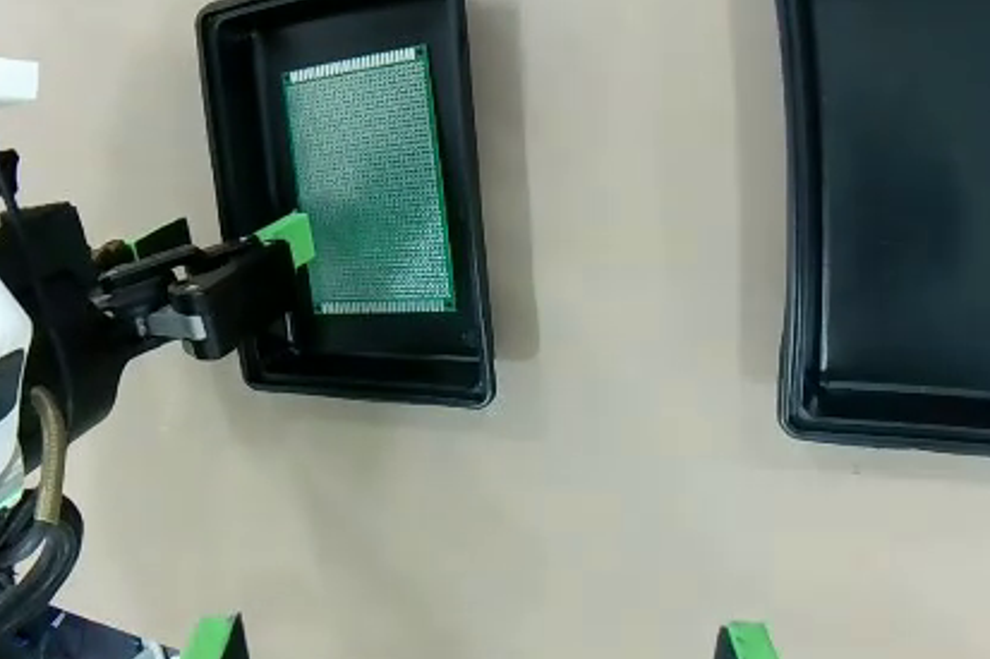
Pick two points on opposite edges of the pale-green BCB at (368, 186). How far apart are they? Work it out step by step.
True size ≈ 12.2 cm
Edge pixels: (353, 57), (384, 314)
Apparent size = √((384 − 353)² + (314 − 57)²) = 259 px
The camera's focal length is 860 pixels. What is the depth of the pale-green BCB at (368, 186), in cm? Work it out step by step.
Distance from the camera = focal length × true size ÷ apparent size = 860 × 12.2 ÷ 259 = 40.5 cm
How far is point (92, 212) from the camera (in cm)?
47.3
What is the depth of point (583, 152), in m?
0.338
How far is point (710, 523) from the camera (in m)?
0.364
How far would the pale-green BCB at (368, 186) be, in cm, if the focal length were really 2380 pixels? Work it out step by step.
Distance from the camera = focal length × true size ÷ apparent size = 2380 × 12.2 ÷ 259 = 112.1 cm
